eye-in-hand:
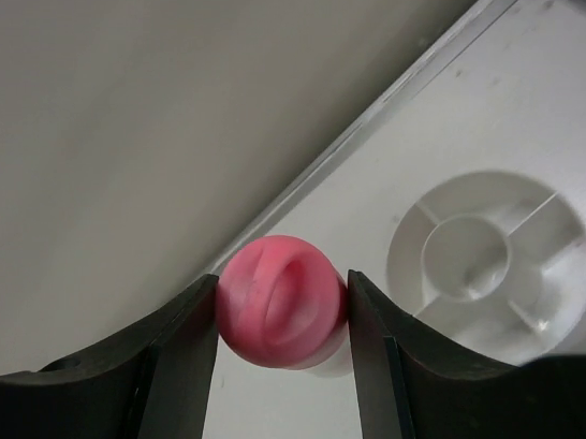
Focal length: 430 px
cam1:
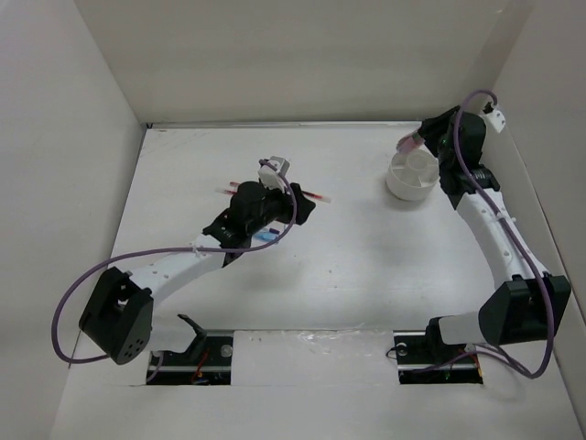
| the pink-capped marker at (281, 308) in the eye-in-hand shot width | 4.2 cm. |
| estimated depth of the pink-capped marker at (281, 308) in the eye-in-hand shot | 13.1 cm. |
